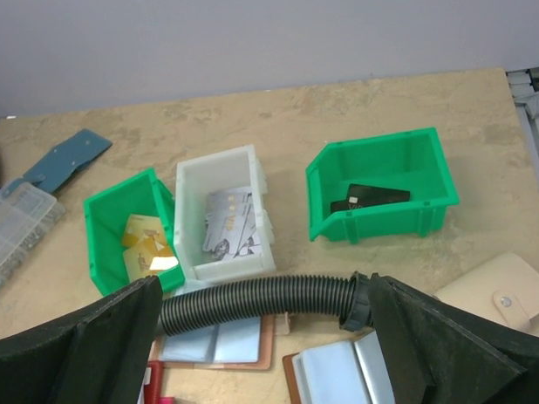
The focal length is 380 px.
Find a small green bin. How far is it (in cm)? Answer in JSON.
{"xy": [398, 160], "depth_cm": 53.3}
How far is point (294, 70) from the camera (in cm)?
69.9
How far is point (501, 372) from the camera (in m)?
0.06
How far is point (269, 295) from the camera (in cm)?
44.1
